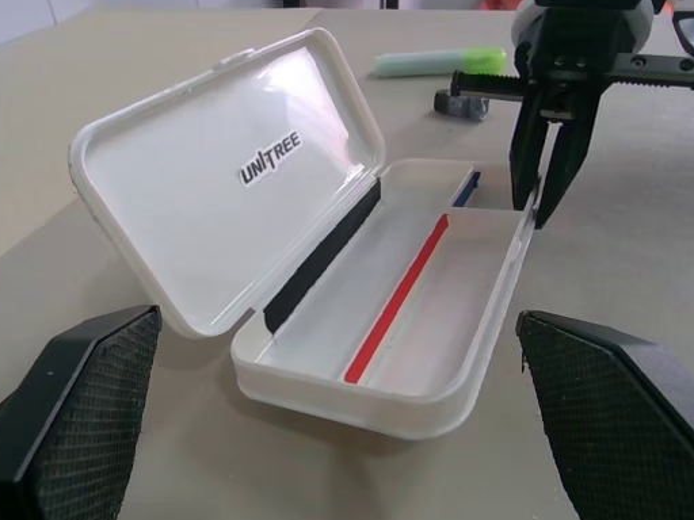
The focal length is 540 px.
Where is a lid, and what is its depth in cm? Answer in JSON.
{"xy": [216, 182], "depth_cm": 21.2}
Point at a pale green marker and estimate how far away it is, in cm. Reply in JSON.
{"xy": [427, 60], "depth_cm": 46.3}
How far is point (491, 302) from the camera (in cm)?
21.2
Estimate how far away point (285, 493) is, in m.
0.182
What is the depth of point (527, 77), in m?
0.270
